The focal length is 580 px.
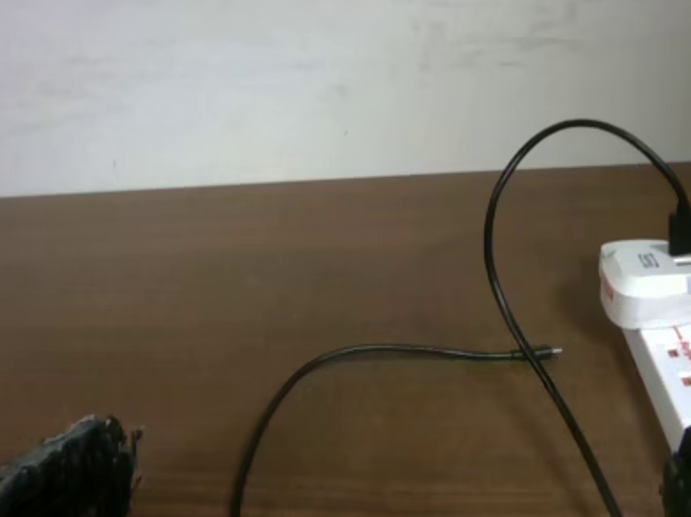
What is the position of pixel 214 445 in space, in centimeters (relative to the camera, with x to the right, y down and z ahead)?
(-7.1, 10.4, 33.0)

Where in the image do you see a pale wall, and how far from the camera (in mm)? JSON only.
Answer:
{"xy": [287, 46], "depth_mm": 566}

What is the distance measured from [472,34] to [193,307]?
0.356 metres

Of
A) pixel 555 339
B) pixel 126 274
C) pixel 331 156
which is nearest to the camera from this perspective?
pixel 555 339

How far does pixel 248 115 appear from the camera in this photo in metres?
0.609

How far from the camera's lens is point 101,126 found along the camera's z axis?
25.09 inches

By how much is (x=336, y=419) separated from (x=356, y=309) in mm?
105

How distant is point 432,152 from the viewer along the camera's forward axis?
0.602 metres

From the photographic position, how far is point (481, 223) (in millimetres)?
509

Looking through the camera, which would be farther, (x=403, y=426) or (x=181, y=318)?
(x=181, y=318)

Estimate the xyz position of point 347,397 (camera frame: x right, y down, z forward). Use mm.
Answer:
(2, 83, 347)

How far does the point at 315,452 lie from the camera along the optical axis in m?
0.315

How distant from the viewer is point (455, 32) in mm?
535

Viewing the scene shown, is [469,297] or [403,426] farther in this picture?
[469,297]

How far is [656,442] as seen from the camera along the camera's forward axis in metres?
0.285

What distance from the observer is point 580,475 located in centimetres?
27.6

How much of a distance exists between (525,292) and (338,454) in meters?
0.186

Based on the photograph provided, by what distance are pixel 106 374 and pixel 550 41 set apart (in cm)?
47.1
